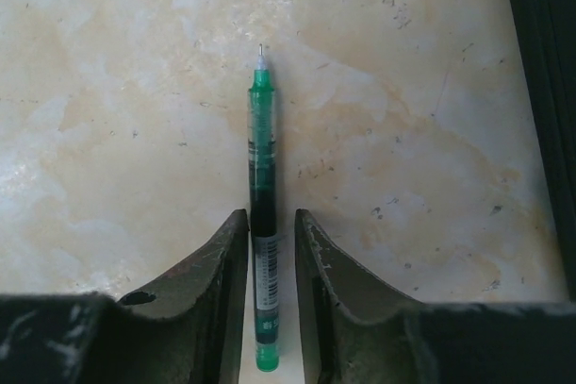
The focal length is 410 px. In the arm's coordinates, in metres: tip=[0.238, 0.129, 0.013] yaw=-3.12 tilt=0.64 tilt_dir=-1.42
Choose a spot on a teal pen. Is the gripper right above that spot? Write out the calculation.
Teal pen: pixel (261, 91)
Going straight down, the gripper lands at: (272, 216)
Gap right in the image: about -0.004 m
Gap up in the image: about 0.045 m
Image right, in the arm's axes = (cos(yaw), sin(yaw)) = (cos(-3.12), sin(-3.12)) = (-1.000, -0.022)
Image up, in the arm's axes = (-sin(yaw), cos(yaw)) = (0.022, -1.000)
Move = gap right * image right + gap up * image up = -0.004 * (-1.000, -0.022) + 0.045 * (0.022, -1.000) = (0.005, -0.045) m
New position = tip + move = (0.238, 0.129) + (0.005, -0.045) = (0.243, 0.084) m
Distance to move = sqrt(0.005^2 + (-0.045)^2) = 0.045 m
Lined up (within 0.02 m)? 0.045 >= 0.02, so no
